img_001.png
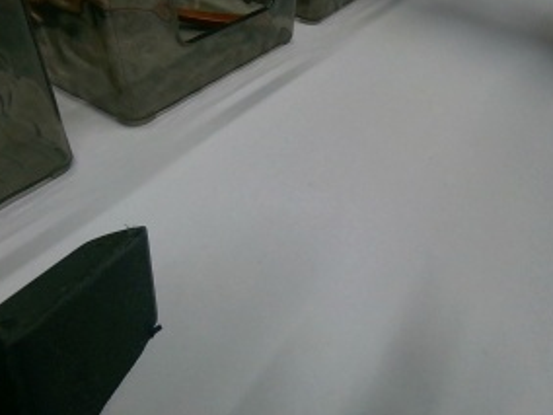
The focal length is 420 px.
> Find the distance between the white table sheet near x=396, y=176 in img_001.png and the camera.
Roughly 0.212 metres
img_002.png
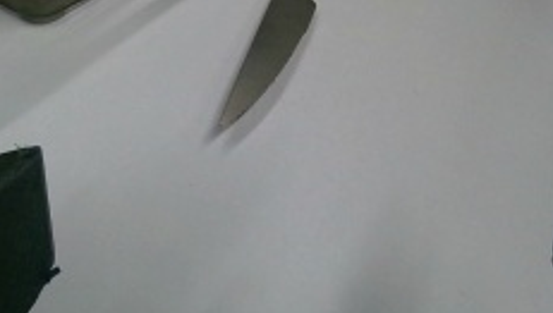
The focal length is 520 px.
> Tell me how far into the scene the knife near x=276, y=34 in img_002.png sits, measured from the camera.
Roughly 0.224 metres
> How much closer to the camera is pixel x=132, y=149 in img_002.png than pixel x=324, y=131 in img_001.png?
0.057 metres
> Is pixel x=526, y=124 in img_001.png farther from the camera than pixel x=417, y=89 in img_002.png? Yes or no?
Yes
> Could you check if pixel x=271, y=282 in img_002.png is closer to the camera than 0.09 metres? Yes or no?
No
